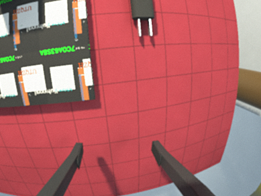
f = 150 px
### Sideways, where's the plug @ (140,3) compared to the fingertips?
right by 1 in

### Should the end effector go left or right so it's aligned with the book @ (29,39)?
left

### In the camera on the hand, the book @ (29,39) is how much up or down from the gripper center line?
up by 4 in

